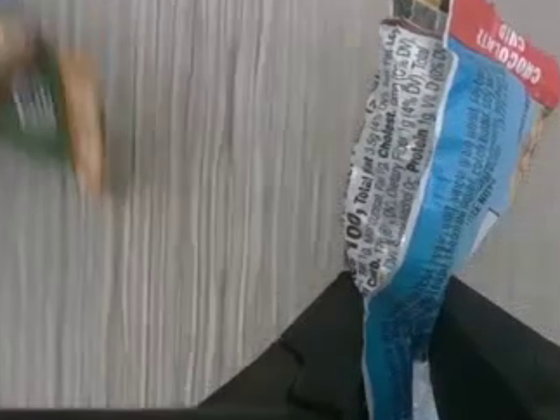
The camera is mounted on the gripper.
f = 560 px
**Question:** The spot at (153, 118) vs the spot at (472, 25): how much deeper into the scene is the first?
**Answer:** about 4.7 centimeters

**Question:** Distance of the wrapper at (396, 339) from the lens?
**Answer:** about 8.8 centimeters

**Question:** Is the spot at (479, 125) further back in the scene than the spot at (35, 184)? (Y/N)
**Answer:** N

**Question:** What distance is the spot at (174, 367) from the camera at?
**Answer:** about 14.3 centimeters

**Question:** What's the distance from my viewpoint to the spot at (26, 40)?
**Answer:** about 13.1 centimeters

**Question:** how far away is the spot at (364, 377) from the camera in this shot
**Answer:** about 8.9 centimeters

